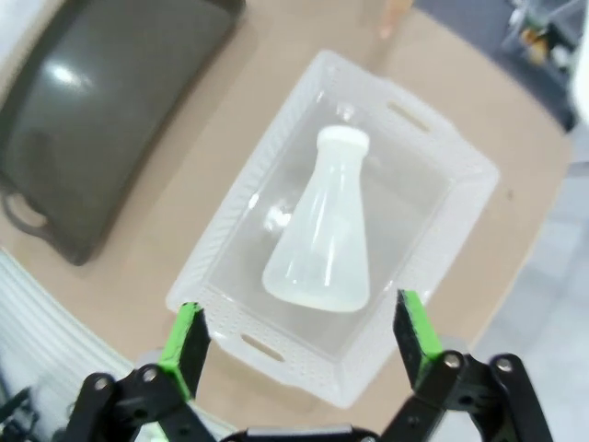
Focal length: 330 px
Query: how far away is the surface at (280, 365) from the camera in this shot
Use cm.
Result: The depth is 31 centimetres.
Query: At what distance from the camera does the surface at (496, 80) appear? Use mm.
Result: It's 349 millimetres away.
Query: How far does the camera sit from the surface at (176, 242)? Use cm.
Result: 37 centimetres or so.
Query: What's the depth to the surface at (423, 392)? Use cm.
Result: Depth: 8 centimetres.
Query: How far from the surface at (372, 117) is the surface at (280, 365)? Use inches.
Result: Around 11 inches, point to point.
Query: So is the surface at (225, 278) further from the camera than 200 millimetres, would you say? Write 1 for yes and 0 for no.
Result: 1
